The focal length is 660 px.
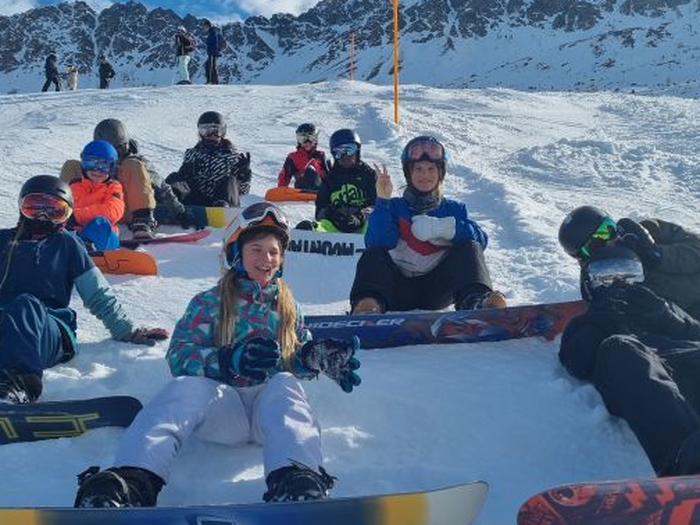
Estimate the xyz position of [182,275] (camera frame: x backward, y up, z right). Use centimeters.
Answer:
(-636, -13, -164)

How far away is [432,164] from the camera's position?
499 cm

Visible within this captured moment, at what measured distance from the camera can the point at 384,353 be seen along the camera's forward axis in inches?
168

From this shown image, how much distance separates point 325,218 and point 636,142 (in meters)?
8.67

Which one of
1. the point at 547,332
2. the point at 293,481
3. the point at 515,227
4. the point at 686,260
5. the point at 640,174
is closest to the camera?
the point at 293,481

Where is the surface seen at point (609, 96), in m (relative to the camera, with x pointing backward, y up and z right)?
(-23.54, 5.84, 9.11)

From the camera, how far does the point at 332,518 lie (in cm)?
211

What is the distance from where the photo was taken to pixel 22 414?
9.73ft

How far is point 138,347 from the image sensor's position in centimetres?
424

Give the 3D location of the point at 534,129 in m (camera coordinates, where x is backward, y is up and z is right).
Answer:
(-16.96, 3.38, 4.68)

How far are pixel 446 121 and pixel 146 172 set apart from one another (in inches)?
452

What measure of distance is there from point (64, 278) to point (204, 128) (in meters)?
5.04

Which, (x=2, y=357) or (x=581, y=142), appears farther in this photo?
(x=581, y=142)

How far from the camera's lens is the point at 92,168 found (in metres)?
6.45

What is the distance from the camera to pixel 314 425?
276 cm

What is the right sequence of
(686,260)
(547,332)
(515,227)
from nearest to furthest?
(686,260)
(547,332)
(515,227)

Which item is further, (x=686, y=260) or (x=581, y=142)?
(x=581, y=142)

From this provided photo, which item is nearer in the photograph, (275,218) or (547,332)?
(275,218)

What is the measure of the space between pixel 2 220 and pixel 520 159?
9.41 m

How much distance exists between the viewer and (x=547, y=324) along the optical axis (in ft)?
14.4

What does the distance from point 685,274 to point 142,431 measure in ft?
9.70

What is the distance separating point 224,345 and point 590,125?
16.2 m

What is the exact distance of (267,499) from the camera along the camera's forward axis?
2390mm
